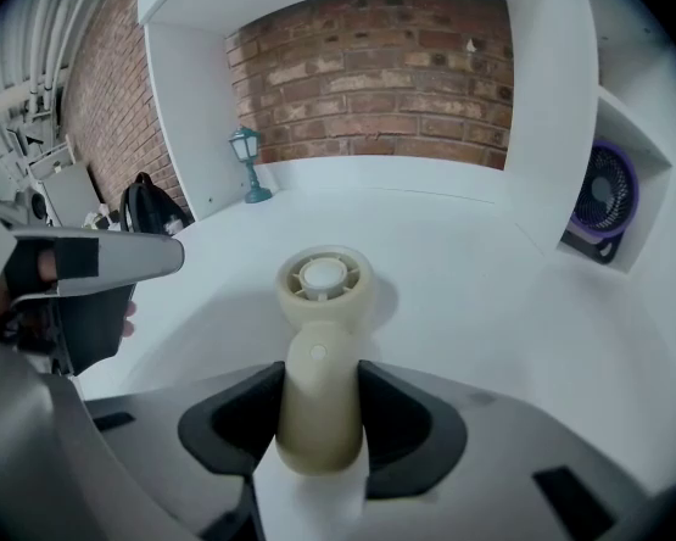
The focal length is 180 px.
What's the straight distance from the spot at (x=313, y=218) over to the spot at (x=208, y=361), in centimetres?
27.3 cm.
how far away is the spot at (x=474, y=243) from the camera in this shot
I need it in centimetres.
24.4 cm.
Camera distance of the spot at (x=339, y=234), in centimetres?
27.5 cm.
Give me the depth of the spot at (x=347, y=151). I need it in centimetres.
48.7 cm.
